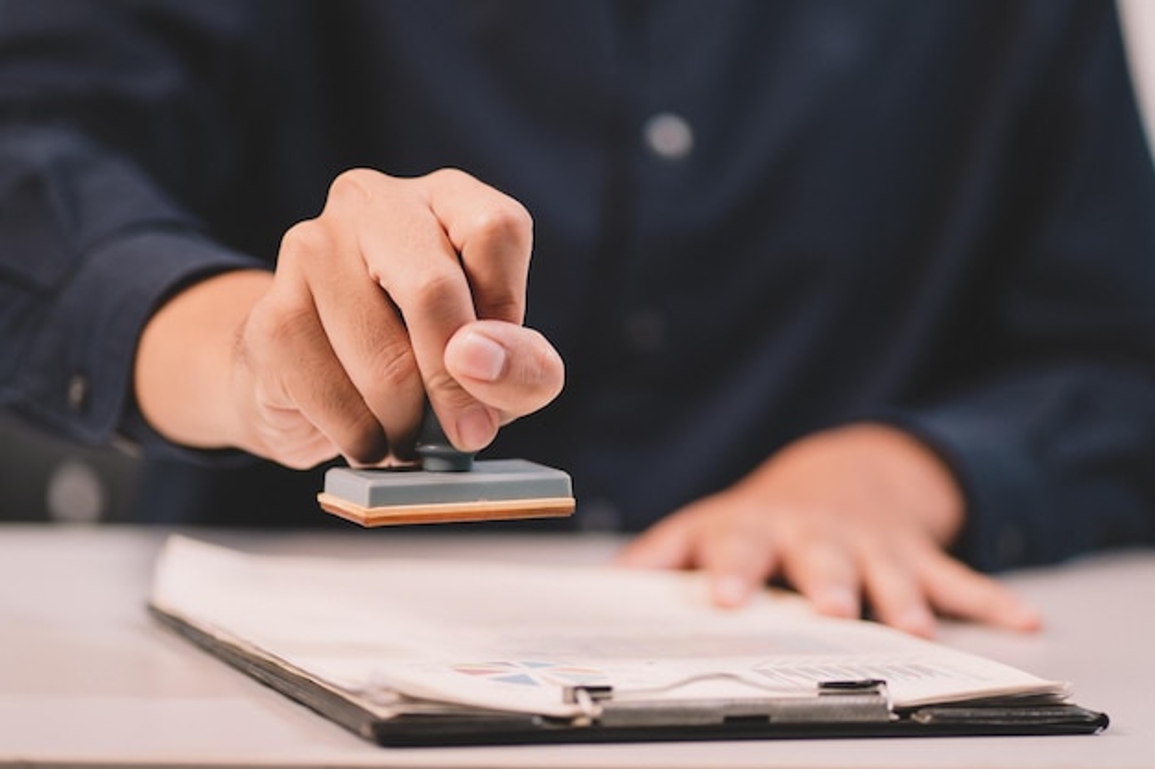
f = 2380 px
Prompt: Looking at this photo, what's the depth of the black clipboard clip seen at (735, 709)? In centimeters, please.
Response: Approximately 77.7 centimeters.

Prompt: Estimate the distance from the camera to the clipboard seen at (637, 709). In centimeters, please.
Response: Approximately 76.9 centimeters.

Prompt: Determine the distance from the clipboard seen at (637, 709) to the black clipboard clip seen at (735, 709). In centimeters, please.
Response: Approximately 3.3 centimeters.

Prompt: For this image, determine the depth of the spot at pixel (414, 246). In centimeters, please.
Response: Approximately 80.2 centimeters.

Prompt: Tell me how far it is between the spot at pixel (954, 583) and the spot at pixel (82, 227). In centimeters, please.
Response: Approximately 44.4 centimeters.

Prompt: Find the depth of the spot at pixel (50, 329). In centimeters, please.
Response: Approximately 114.4 centimeters.

Prompt: What is the distance between the camera and the spot at pixel (82, 227)? In centimeters, please.
Response: Approximately 113.7 centimeters.

